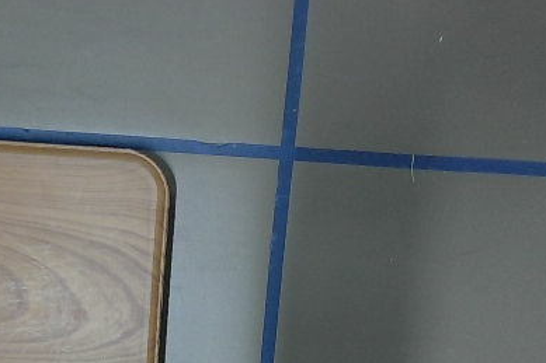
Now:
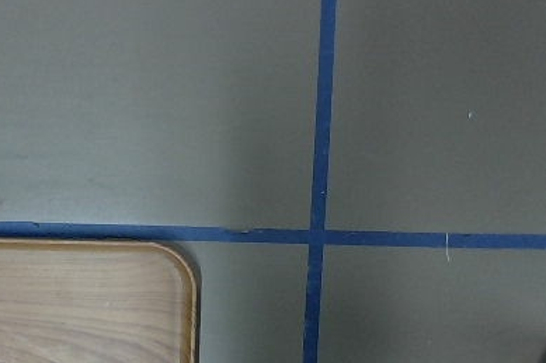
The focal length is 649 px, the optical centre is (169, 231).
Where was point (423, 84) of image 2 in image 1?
[396, 8]
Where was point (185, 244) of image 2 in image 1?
[163, 154]
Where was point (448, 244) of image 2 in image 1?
[413, 165]
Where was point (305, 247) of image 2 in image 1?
[275, 162]
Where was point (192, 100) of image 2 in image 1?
[175, 16]
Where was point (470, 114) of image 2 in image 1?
[441, 38]
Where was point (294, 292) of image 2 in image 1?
[263, 205]
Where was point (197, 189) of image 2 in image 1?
[175, 103]
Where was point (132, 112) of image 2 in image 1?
[118, 27]
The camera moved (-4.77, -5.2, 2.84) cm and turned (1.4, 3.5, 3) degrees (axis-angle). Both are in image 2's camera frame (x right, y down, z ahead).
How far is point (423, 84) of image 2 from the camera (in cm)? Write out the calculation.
In image 1: (396, 8)
Lens distortion: small
Without the rotation = (396, 8) rotated by (-1.4, -3.5, -3) degrees = (340, 19)
Parallax in x = 340 − 423 = -83 px
Pixels from centre = 340 − 169 = 171 px
Depth = (focal length × move right − pixels from centre × move ahead) / parallax = (649 × (-4.77) − 171 × 2.84) / (-83) = (-3095.73 − 485.64) / (-83) = -3581.37 / (-83) = 43.1 cm
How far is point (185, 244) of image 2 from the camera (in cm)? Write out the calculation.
In image 1: (163, 154)
Lens distortion: small
Without the rotation = (163, 154) rotated by (-1.4, -3.5, -3) degrees = (120, 171)
Parallax in y = 171 − 244 = -73 px
Pixels from centre = 171 − 231 = -60 px
Depth = (focal length × move down − pixels from centre × move ahead) / parallax = (649 × (-5.2) − (-60) × 2.84) / (-73) = (-3374.8 − (-170.4)) / (-73) = -3204.4 / (-73) = 43.9 cm
